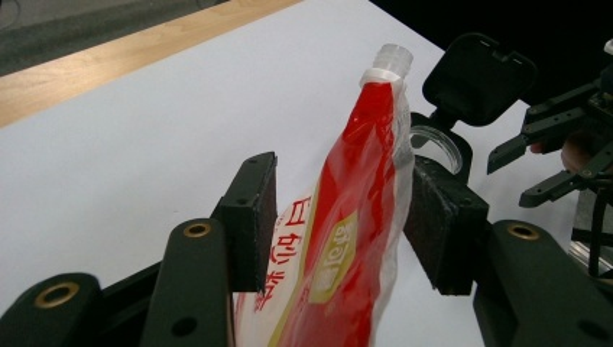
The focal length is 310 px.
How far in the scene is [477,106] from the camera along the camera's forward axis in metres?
0.284

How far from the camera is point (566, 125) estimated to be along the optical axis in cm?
27.2

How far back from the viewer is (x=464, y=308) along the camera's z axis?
0.295m

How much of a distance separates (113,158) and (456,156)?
12.42 inches

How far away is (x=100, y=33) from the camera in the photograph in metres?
1.327

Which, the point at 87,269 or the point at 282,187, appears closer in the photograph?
the point at 87,269

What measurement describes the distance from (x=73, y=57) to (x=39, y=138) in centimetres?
13.6

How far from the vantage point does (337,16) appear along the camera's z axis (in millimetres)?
515

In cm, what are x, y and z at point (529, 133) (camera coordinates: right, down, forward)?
(19.8, -3.5, 27.7)

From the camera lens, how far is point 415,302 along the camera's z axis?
28.5 centimetres

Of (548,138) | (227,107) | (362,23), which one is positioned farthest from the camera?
(362,23)

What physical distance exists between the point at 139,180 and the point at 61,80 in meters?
0.169

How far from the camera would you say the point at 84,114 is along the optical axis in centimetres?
30.1

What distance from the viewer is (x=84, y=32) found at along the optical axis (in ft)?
4.298

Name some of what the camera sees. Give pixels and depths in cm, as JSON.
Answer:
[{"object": "pouch", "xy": [347, 217], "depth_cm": 9.0}]

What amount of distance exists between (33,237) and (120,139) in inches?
4.17

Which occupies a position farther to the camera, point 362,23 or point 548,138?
point 362,23

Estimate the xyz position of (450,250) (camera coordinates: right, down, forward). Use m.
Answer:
(0.035, 0.019, 0.077)
